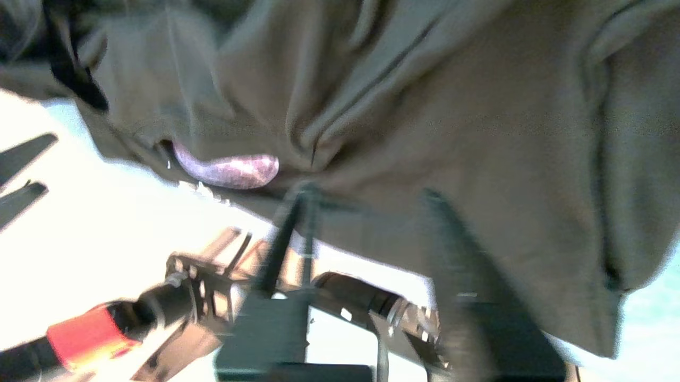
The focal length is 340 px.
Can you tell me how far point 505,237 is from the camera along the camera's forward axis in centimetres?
16.0

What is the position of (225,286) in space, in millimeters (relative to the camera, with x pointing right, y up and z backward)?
(-195, -160, -603)

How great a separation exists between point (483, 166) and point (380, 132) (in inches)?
1.93

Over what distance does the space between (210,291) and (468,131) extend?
0.608m

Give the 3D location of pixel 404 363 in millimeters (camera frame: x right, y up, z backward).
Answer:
(89, -220, -443)

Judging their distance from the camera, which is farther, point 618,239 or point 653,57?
point 618,239

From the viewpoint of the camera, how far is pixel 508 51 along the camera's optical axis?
116 mm

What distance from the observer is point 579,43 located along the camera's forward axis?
0.335ft

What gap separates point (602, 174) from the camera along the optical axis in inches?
4.79

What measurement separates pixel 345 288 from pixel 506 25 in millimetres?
515

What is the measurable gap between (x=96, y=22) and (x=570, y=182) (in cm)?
29.0

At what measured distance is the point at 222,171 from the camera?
0.250 metres

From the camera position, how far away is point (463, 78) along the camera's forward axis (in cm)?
12.9

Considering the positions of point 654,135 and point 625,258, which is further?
point 625,258

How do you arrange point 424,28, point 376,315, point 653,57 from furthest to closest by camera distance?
1. point 376,315
2. point 424,28
3. point 653,57

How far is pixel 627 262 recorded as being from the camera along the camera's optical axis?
0.134 metres

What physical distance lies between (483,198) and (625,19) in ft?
0.269

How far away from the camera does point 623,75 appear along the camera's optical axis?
0.100 m

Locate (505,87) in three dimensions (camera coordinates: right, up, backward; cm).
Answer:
(6.1, 3.9, -12.2)

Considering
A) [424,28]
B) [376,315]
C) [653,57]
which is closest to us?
[653,57]

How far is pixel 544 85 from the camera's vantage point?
113mm

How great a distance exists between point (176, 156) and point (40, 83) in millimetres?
96
